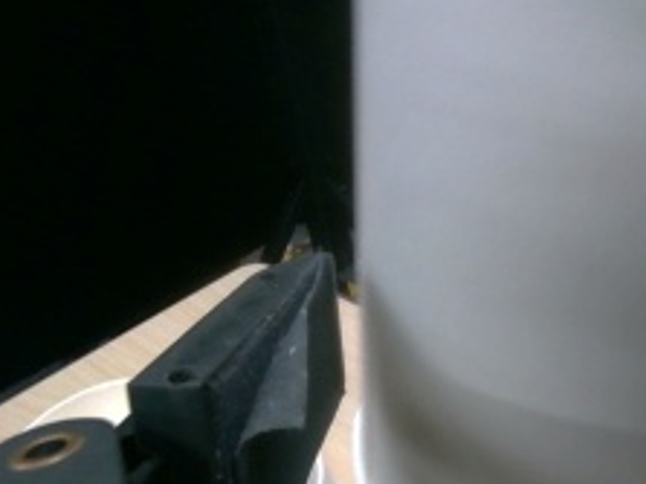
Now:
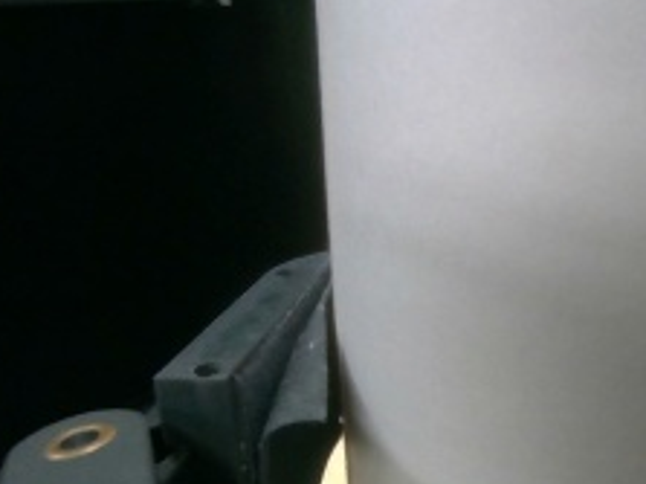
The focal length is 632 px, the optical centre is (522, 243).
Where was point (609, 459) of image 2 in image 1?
out of view
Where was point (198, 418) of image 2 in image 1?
on the gripper
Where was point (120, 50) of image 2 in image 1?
out of view
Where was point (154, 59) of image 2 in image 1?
out of view
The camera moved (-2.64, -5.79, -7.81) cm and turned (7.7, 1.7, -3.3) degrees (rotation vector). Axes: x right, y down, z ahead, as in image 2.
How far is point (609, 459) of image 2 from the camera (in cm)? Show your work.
Same point in image 1: out of view, so can't triangulate
Depth: about 6.1 cm
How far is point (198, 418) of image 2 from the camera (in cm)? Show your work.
Same point in image 1: it moves with the camera, so can't triangulate
Depth: about 6.3 cm
